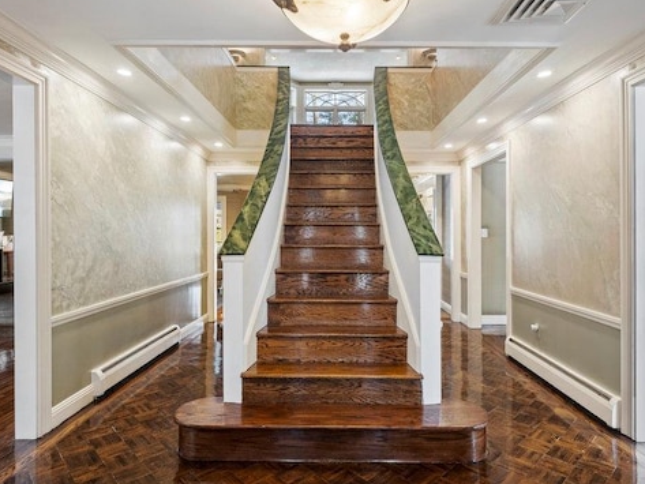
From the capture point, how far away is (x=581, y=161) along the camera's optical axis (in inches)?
124

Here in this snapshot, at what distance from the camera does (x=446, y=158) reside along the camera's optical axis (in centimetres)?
612

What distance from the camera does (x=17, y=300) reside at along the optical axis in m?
2.71

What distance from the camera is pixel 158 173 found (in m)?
4.49

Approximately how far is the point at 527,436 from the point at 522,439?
0.06 m

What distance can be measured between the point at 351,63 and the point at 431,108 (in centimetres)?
264

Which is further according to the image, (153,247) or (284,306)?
(153,247)

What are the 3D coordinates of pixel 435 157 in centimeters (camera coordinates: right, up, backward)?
(165, 123, -614)

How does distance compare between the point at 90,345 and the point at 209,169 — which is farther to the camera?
the point at 209,169

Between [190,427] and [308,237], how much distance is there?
77.6 inches

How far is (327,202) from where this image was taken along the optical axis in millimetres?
4386

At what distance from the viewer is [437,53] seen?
20.0 ft

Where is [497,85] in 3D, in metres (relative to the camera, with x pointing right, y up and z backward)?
(1.47, 1.32, -3.52)

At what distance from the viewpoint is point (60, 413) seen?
291 cm

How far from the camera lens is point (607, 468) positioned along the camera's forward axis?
7.59ft

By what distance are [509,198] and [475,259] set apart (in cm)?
149

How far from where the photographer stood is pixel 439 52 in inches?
231

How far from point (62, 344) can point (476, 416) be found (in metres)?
2.71

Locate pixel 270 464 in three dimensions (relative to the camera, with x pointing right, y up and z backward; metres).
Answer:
(-0.28, -1.21, -2.36)

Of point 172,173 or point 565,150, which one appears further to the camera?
point 172,173

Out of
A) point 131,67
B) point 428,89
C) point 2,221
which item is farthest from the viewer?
point 2,221

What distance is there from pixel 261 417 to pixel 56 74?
2.59 metres

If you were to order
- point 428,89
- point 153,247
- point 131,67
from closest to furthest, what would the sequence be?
point 131,67 → point 153,247 → point 428,89
